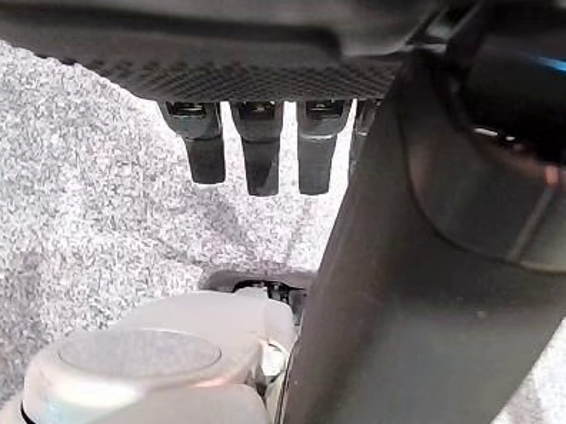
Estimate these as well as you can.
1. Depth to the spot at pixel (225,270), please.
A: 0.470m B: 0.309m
A: 0.470m
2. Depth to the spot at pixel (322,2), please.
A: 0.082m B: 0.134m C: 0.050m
C: 0.050m
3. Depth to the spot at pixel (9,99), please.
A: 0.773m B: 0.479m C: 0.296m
B: 0.479m
